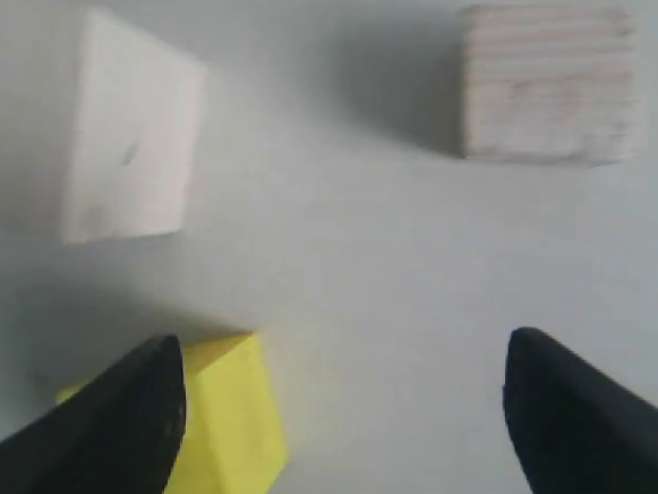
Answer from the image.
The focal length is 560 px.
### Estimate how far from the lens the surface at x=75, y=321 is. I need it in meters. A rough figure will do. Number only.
0.28

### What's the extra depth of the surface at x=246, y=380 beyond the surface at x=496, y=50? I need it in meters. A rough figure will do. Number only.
0.06

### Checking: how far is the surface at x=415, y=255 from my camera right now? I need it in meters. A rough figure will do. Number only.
0.24

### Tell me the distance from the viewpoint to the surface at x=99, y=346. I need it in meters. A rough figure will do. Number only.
0.28

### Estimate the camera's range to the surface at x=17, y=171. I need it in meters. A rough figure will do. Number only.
0.18

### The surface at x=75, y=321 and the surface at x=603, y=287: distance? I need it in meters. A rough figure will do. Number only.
0.24

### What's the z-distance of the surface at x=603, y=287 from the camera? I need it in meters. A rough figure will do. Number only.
0.22

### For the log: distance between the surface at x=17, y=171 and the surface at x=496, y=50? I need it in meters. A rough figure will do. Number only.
0.16

